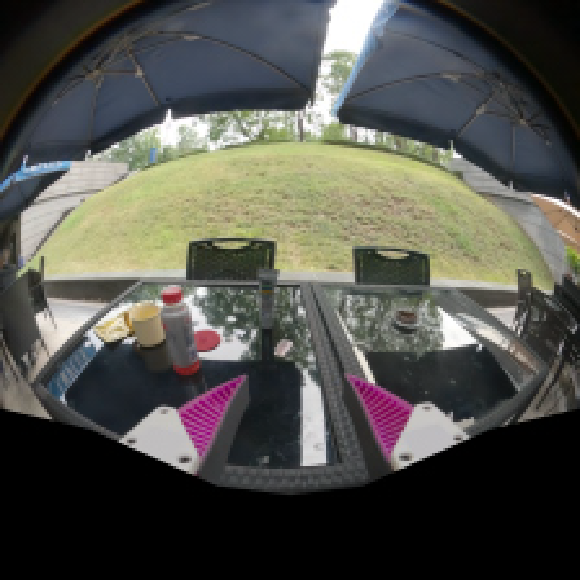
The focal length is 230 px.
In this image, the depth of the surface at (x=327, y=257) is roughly 317.5 cm.
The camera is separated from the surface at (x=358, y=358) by 49.1 cm.
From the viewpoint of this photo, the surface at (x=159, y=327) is 49.8 cm away.
